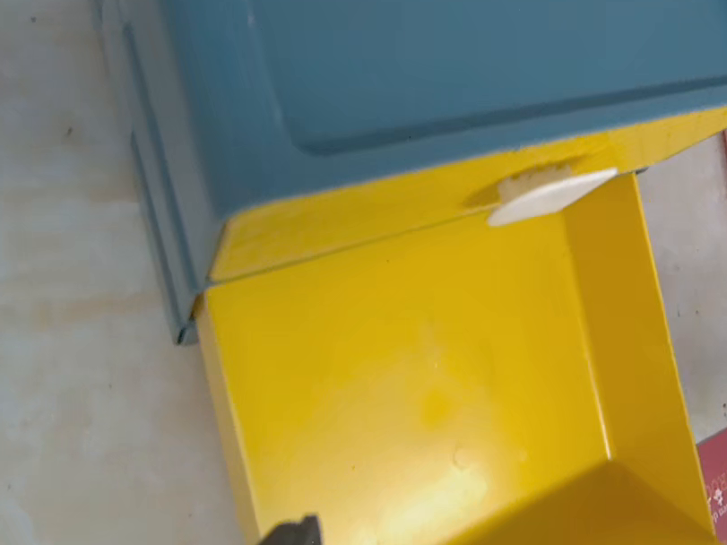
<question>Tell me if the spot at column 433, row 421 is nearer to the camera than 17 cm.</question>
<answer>no</answer>
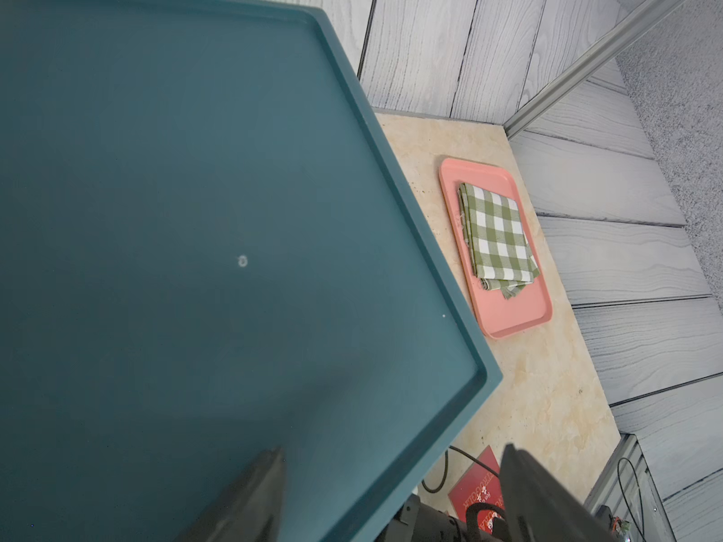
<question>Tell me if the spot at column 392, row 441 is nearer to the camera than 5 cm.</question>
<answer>no</answer>
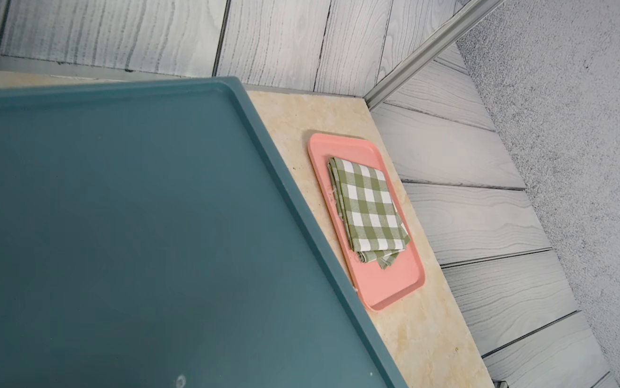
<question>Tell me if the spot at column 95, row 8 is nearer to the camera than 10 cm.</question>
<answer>no</answer>
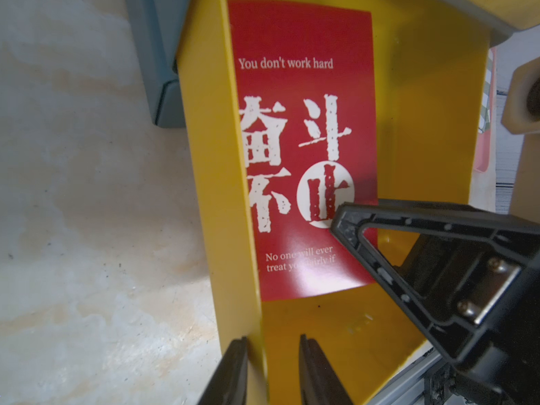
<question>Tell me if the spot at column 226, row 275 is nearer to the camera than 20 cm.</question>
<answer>yes</answer>
